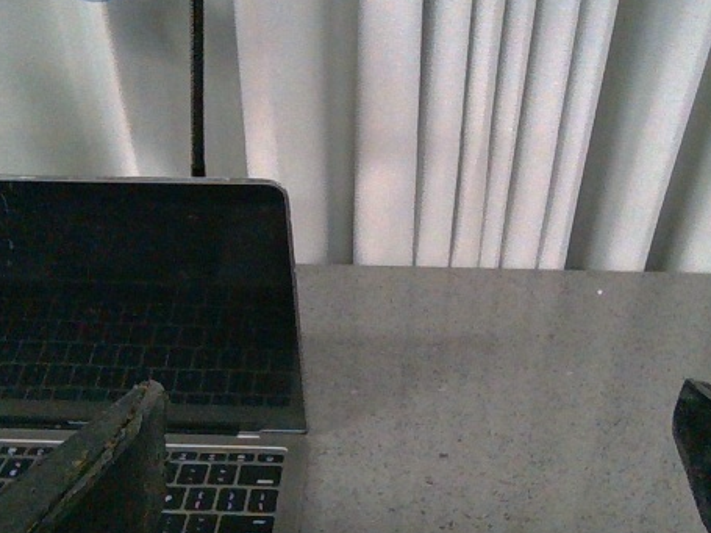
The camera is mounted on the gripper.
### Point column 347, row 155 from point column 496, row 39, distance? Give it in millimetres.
176 mm

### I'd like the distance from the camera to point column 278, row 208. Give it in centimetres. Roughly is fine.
30 cm

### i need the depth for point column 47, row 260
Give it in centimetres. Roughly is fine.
33 cm

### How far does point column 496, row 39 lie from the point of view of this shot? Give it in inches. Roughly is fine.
20 in

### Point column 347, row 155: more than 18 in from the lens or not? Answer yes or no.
yes

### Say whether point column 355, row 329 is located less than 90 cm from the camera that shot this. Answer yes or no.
yes

